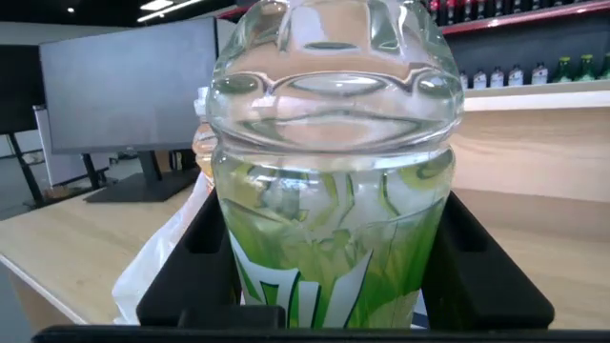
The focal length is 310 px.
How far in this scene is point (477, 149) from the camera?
540 mm

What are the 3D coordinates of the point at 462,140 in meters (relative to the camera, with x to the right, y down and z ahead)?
(0.272, -0.049, 0.546)

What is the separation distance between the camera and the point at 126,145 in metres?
0.758

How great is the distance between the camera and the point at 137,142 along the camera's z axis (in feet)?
2.477

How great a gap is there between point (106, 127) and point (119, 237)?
0.338 metres

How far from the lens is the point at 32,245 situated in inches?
22.30

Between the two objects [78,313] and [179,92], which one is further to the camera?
[179,92]

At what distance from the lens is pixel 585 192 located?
0.478 m

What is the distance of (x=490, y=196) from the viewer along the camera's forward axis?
1.752 ft

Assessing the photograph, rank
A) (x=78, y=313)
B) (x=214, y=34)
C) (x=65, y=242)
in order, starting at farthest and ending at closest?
(x=214, y=34), (x=65, y=242), (x=78, y=313)

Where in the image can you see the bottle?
[333, 191]

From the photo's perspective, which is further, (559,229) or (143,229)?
(143,229)

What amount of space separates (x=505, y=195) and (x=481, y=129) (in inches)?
4.78

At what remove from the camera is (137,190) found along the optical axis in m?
0.779

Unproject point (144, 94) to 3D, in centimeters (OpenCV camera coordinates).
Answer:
(-38.1, -17.4, 73.3)

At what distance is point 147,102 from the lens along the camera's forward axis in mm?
736

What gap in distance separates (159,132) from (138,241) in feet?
0.996

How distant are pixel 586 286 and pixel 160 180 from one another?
847mm
